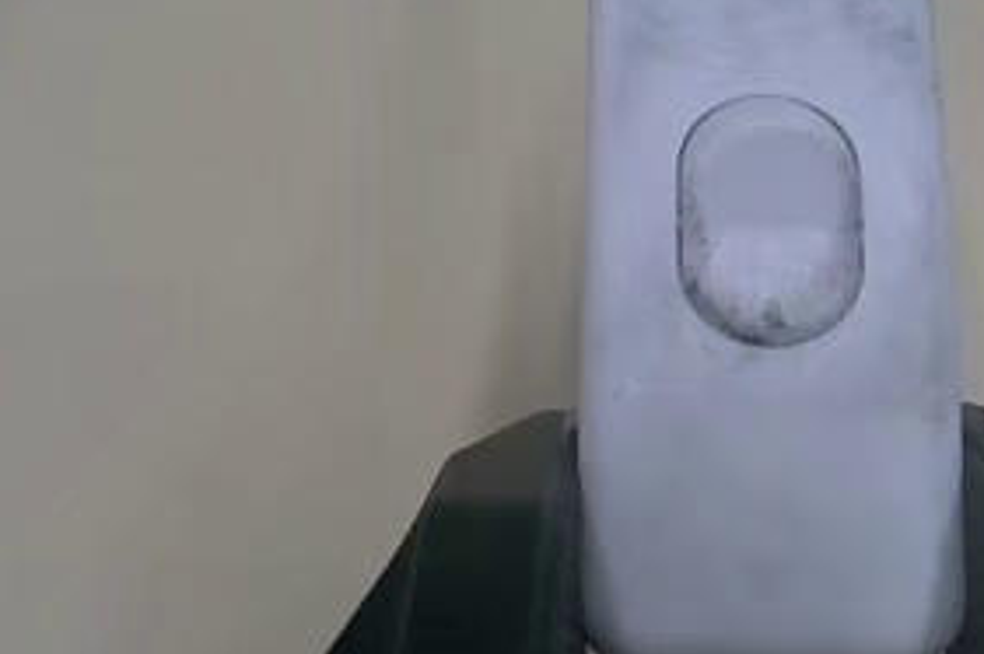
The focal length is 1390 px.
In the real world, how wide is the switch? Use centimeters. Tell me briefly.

About 1.1 cm across.

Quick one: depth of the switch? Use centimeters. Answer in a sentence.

It's about 8.2 cm away.

